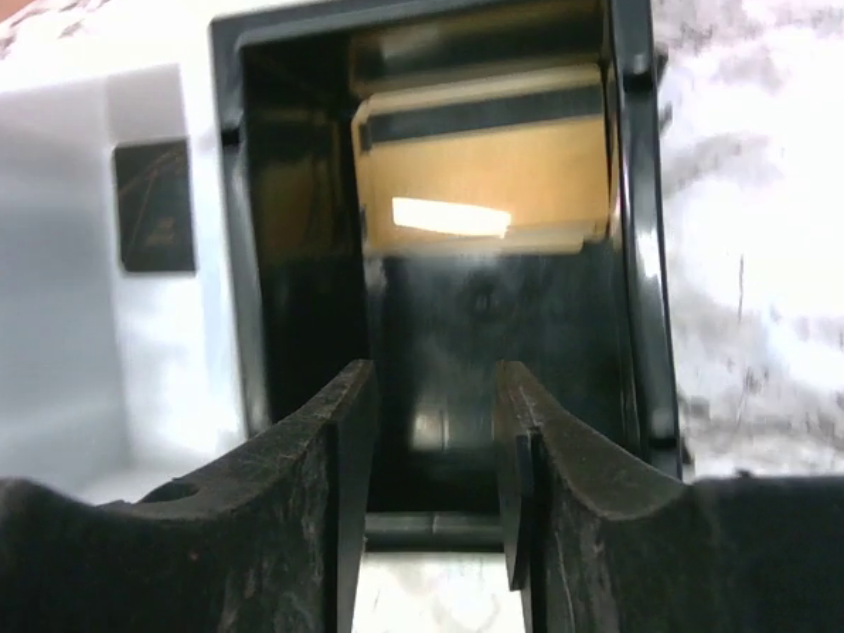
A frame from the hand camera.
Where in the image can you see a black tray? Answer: [643, 237]
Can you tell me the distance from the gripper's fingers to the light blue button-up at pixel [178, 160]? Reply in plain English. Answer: I can't spot any light blue button-up.
